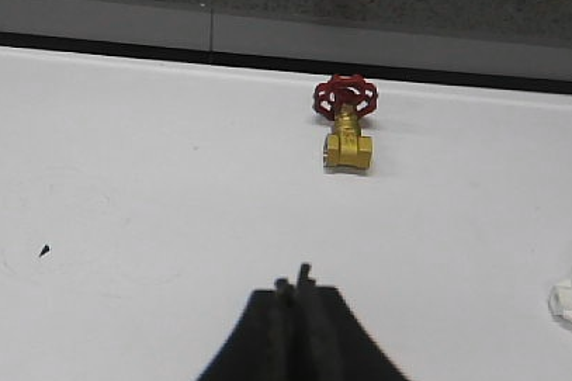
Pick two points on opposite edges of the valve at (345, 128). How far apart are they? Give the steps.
True size ≈ 7.1 cm
Edges: (345, 76), (345, 165)
Apparent size = 165 - 76 = 89 px
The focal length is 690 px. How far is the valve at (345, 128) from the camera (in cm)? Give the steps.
Depth = focal length × true size / apparent size = 690 × 7.1 / 89 = 55.0 cm
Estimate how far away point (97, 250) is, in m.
0.440
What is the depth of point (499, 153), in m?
0.558
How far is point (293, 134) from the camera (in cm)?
55.0
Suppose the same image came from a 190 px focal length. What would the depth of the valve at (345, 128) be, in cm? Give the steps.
Depth = focal length × true size / apparent size = 190 × 7.1 / 89 = 15.2 cm
